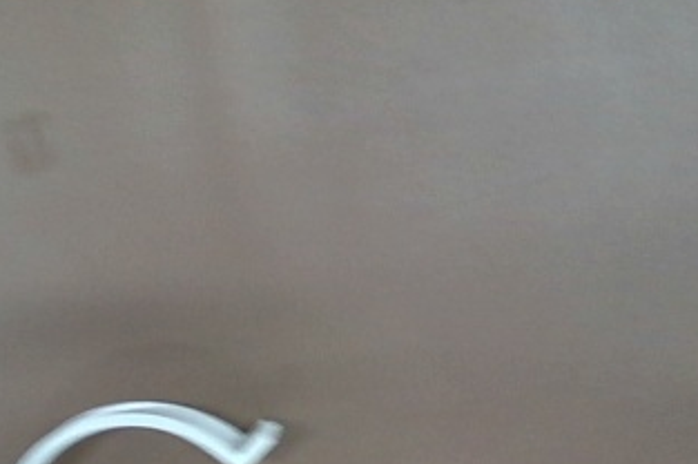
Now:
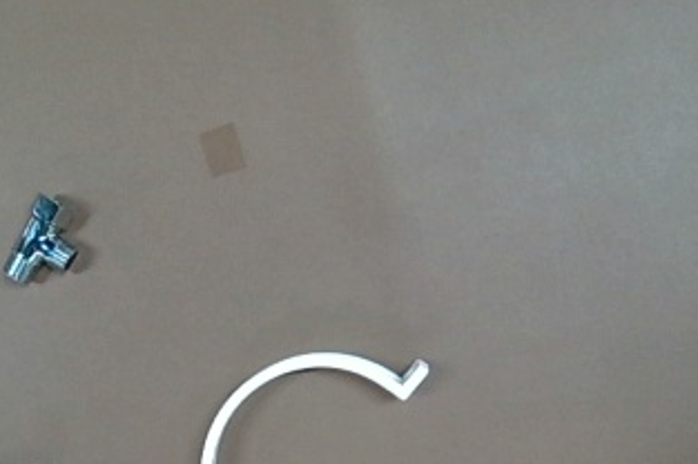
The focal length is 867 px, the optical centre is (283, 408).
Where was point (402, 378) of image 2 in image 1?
[245, 444]
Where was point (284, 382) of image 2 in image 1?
[103, 437]
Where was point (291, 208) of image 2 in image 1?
[117, 223]
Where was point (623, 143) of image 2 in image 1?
[540, 168]
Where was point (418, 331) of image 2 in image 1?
[269, 384]
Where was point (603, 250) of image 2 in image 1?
[504, 302]
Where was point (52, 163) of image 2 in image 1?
out of view
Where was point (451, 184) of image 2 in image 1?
[319, 205]
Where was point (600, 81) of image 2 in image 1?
[518, 85]
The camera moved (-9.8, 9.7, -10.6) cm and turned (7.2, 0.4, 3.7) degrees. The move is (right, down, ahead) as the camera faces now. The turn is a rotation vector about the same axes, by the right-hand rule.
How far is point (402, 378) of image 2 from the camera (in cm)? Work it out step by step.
Same point in image 1: (245, 444)
Lens distortion: small
With the camera's turn undone = (245, 444) rotated by (-7.2, -0.4, -3.7) degrees = (244, 557)
Parallax in y = 557 - 378 = 179 px
Pixels from centre = 557 - 408 = 149 px
Depth = (focal length * move down - pixels from centre * move ahead) / parallax = (867 * 9.7 - 149 * (-10.6)) / 179 = (8409.9 - (-1579.4)) / 179 = 9989.3 / 179 = 55.8 cm
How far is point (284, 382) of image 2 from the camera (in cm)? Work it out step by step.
Same point in image 1: (103, 437)
Lens distortion: small
With the camera's turn undone = (103, 437) rotated by (-7.2, -0.4, -3.7) degrees = (100, 559)
Parallax in x = 100 - 284 = -184 px
Pixels from centre = 100 - 283 = -183 px
Depth = (focal length * move right - pixels from centre * move ahead) / parallax = (867 * (-9.8) - (-183) * (-10.6)) / (-184) = (-8496.6 - 1939.8) / (-184) = -10436.4 / (-184) = 56.7 cm
